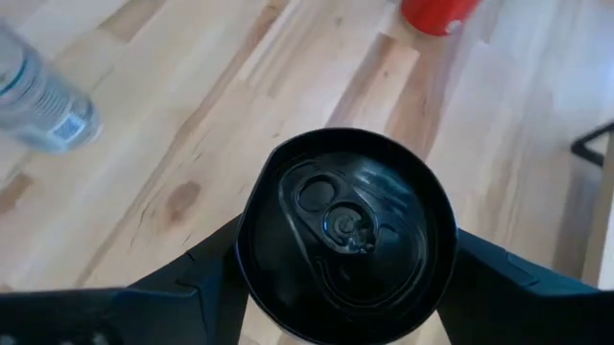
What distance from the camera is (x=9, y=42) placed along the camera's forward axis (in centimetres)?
15.8

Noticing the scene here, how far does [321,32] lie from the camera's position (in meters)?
0.285

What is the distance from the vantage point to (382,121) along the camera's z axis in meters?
0.265

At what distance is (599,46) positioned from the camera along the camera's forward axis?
1.030 feet

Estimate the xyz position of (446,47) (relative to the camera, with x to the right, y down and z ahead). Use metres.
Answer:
(0.127, -0.120, 0.294)

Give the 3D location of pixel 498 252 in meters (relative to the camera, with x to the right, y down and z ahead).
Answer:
(0.045, 0.019, 0.075)

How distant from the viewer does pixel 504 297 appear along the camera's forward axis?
6.3 centimetres

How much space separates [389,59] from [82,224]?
0.281m

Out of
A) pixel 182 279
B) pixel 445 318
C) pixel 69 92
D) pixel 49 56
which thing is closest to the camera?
pixel 182 279

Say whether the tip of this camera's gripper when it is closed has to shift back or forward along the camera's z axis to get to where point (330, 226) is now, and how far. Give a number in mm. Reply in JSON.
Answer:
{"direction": "back", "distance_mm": 28}

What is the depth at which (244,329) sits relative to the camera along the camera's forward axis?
209 mm

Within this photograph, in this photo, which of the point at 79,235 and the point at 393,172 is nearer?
the point at 393,172

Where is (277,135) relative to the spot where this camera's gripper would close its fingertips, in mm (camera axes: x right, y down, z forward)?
(-39, -49, 142)

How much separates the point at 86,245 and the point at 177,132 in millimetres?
102

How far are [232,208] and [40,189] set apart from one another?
0.138 m

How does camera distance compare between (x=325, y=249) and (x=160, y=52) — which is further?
(x=160, y=52)

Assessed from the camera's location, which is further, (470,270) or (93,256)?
(93,256)

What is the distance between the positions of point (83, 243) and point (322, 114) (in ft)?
0.657

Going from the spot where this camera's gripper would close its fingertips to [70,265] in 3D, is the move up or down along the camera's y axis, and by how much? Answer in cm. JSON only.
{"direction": "down", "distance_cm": 4.5}

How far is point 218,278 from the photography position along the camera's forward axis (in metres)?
0.068

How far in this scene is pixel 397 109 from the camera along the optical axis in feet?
0.884

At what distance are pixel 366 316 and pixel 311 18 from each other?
0.279 meters

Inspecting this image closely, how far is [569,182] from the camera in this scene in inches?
10.44

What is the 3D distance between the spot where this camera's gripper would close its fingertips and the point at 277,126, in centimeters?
16.1

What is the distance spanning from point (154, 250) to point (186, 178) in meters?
0.055

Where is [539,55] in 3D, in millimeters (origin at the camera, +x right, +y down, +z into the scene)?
(223, -117, 303)

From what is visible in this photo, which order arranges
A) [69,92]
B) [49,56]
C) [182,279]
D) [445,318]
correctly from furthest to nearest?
[49,56], [69,92], [445,318], [182,279]
